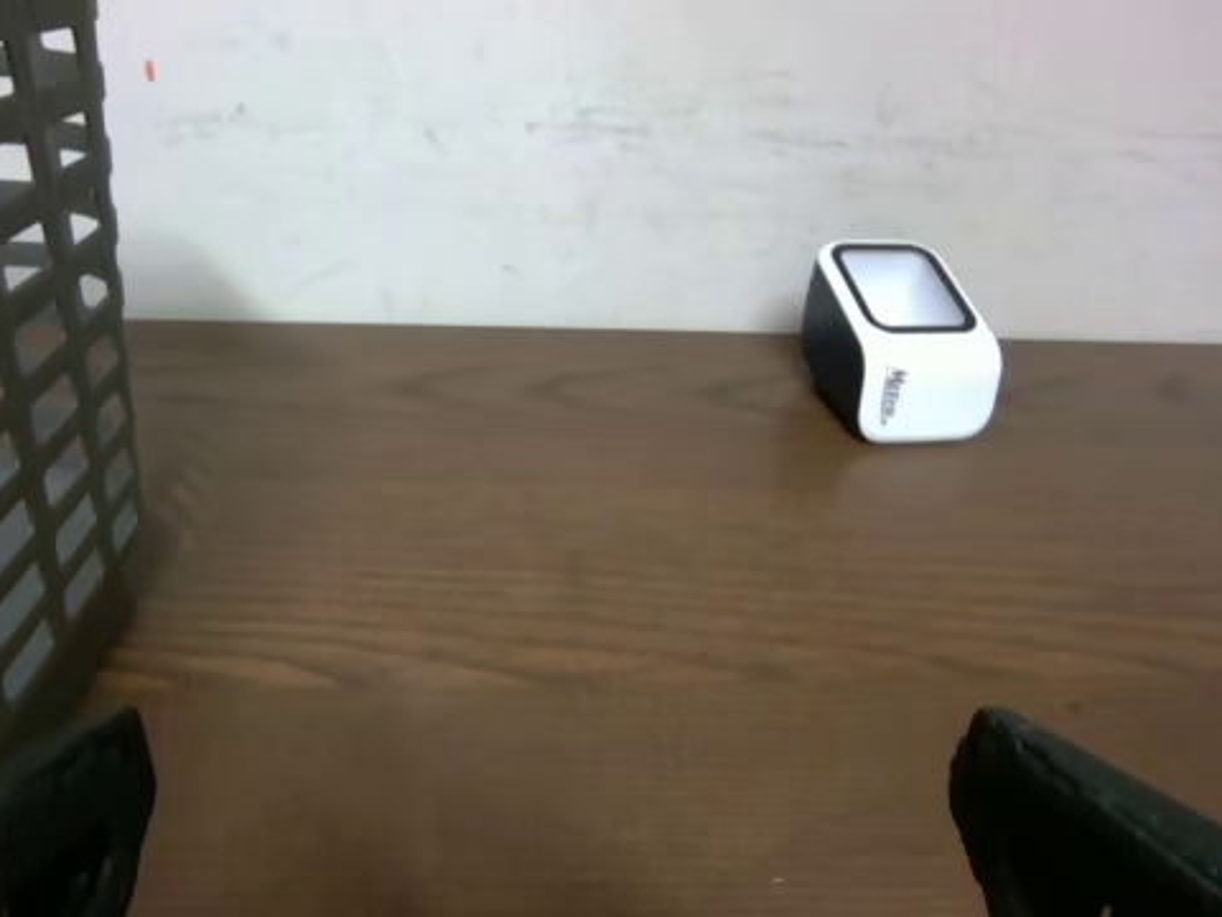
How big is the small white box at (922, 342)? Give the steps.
Actual size ≈ 11.4 cm
Edges: (803, 342), (996, 342)
Size in the image = 996 - 803 = 193 px
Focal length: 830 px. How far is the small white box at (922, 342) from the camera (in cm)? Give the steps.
Depth = focal length * actual size / size in the image = 830 * 11.4 / 193 = 49.0 cm
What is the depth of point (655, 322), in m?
0.616
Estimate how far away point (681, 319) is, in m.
0.617
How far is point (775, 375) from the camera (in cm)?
56.1
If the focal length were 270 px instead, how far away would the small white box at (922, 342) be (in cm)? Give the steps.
Depth = focal length * actual size / size in the image = 270 * 11.4 / 193 = 15.9 cm
